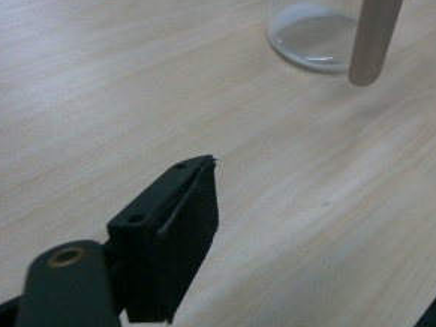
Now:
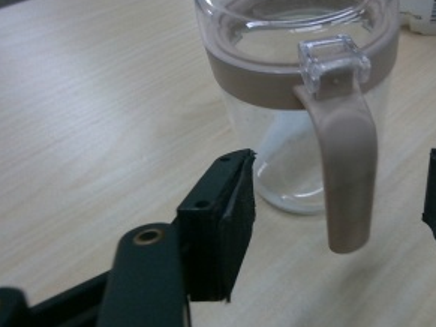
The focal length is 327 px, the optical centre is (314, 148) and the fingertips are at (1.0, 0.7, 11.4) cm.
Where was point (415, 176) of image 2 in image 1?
[411, 59]
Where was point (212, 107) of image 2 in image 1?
out of view
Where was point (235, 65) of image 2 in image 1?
out of view
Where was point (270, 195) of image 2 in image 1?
[289, 53]
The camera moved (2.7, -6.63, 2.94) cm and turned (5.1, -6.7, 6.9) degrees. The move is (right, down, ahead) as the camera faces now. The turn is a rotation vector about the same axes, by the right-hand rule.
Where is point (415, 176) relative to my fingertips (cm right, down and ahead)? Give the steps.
Same point in image 1: (411, 59)
Lens distortion: small
Corrected for the turn = (411, 59) rotated by (-5.1, 6.7, -6.9) degrees = (441, 73)
Parallax in y = 73 - 176 = -103 px
Pixels from centre = 73 - 148 = -75 px
Depth = (focal length · move down - pixels from centre · move ahead) / parallax = (327 · (-6.63) - (-75) · 2.94) / (-103) = (-2168.01 - (-220.5)) / (-103) = -1947.51 / (-103) = 18.9 cm
Right of the camera = (x - centre x) · depth / focal length = (415 - 314) · 18.9 / 327 = 5.8 cm
Down from the camera = (y - centre y) · depth / focal length = (176 - 148) · 18.9 / 327 = 1.6 cm
From the fingertips = (right, down, depth) - fingertips = (5.8, 1.6, 18.9) - (1.0, 0.7, 11.4) = (4.8, 0.9, 7.5) cm
Between the fingers? no
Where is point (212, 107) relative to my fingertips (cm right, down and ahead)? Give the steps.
Same point in image 1: out of view, so can't triangulate
Estimated depth ≈ 24.1 cm
Right of the camera = (x - centre x) · depth / focal length = (212 - 314) · 24.1 / 327 = -7.5 cm
Down from the camera = (y - centre y) · depth / focal length = (107 - 148) · 24.1 / 327 = -3.0 cm
From the fingertips = (right, down, depth) - fingertips = (-7.5, -3.0, 24.1) - (1.0, 0.7, 11.4) = (-8.5, -3.7, 12.7) cm
Between the fingers? no
